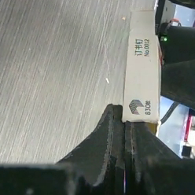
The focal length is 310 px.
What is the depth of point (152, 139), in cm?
9.6
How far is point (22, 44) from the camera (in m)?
0.168
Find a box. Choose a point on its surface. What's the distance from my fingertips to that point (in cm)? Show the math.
Where the fingertips would meet: pixel (122, 109), depth ≈ 14.9 cm
Box: pixel (141, 71), depth ≈ 14.1 cm
Ahead = object depth - fingertip depth = 14.1 - 14.9 = -0.8 cm
Right of the fingertips ≈ 0.9 cm
Down from the fingertips ≈ -1.8 cm
Distance = √(ahead² + right² + down²) = √((-0.8)² + 0.9² + (-1.8)²) = 2.2 cm
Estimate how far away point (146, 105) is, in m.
0.127
